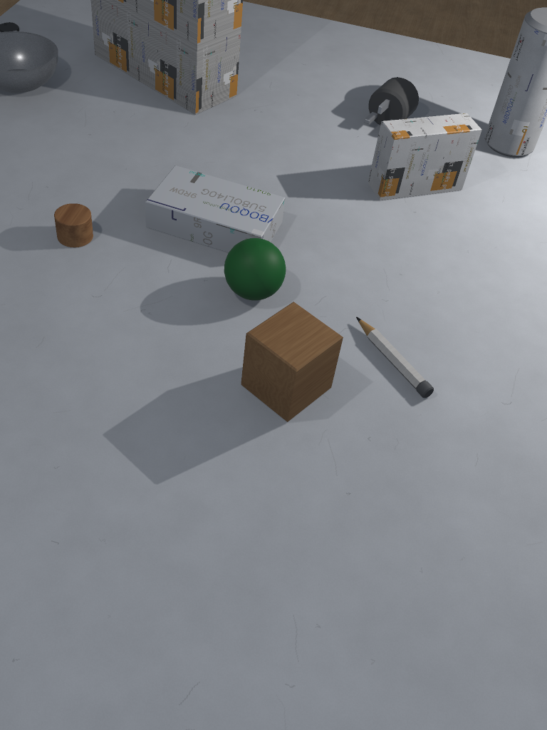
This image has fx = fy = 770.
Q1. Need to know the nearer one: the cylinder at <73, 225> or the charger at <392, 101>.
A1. cylinder

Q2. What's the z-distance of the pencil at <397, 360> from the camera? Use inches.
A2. 22.6

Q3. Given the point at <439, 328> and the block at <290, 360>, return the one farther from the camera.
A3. point at <439, 328>

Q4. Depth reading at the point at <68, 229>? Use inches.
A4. 24.5

